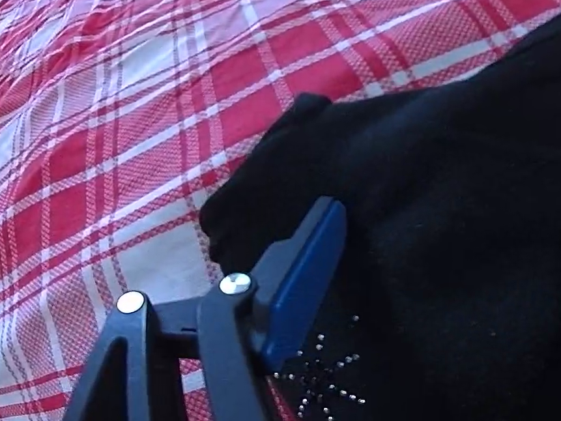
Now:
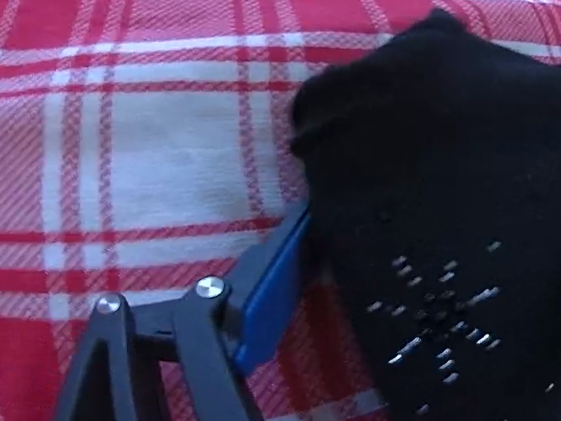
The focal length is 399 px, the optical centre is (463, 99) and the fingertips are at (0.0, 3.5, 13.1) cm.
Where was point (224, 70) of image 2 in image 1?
[177, 207]
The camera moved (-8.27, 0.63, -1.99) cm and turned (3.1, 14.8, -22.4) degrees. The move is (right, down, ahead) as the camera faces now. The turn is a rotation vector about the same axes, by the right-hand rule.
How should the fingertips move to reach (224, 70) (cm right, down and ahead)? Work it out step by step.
Same point in image 1: (177, 207)
Lens distortion: too large to triangulate
Depth by eye ~ 11.8 cm
Right of the camera ~ -8.1 cm
Down from the camera ~ -1.0 cm
From the fingertips = (right, down, depth) - fingertips = (-8.1, -1.0, 11.8) - (0.0, 3.5, 13.1) = (-8.1, -4.5, -1.3) cm
Would closing now pinch that exact spot? no
